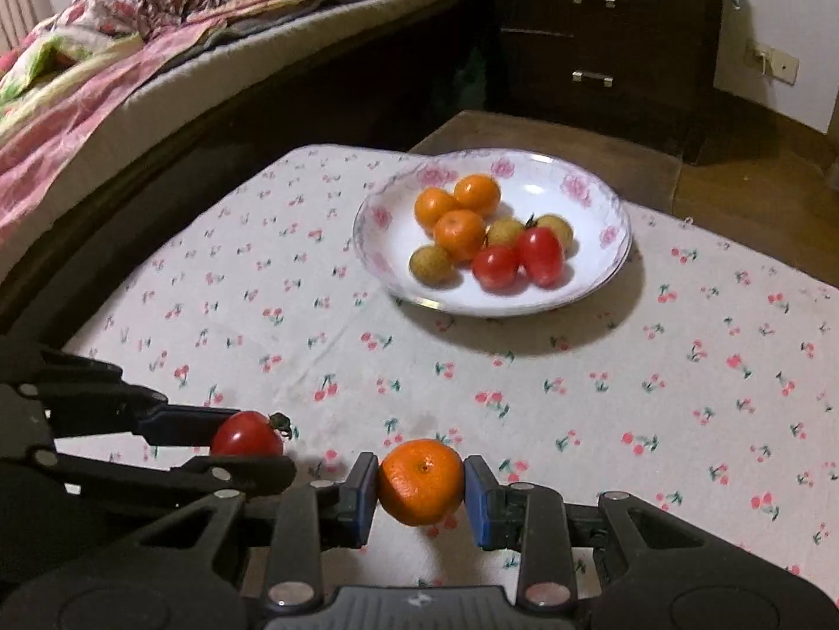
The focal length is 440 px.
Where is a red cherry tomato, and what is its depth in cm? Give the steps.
Location: (494, 266)
Endpoints: (473, 274), (518, 262)
Size in pixels = √((518 - 473)² + (274 - 262)²) = 47 px
Physical size ≈ 2.8 cm
Distance = focal length · physical size / size in pixels = 440 · 2.8 / 47 = 26.2 cm
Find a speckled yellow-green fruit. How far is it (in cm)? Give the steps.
Location: (432, 266)
Endpoints: (419, 248), (443, 283)
Size in pixels = √((443 - 419)² + (283 - 248)²) = 42 px
Physical size ≈ 2.7 cm
Distance = focal length · physical size / size in pixels = 440 · 2.7 / 42 = 28.3 cm
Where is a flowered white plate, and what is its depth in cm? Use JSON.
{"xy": [539, 184], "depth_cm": 31.5}
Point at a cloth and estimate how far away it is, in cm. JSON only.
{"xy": [705, 385], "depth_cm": 20.9}
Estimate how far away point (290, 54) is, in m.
0.438
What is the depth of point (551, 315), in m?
0.257
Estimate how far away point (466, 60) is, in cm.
81.3
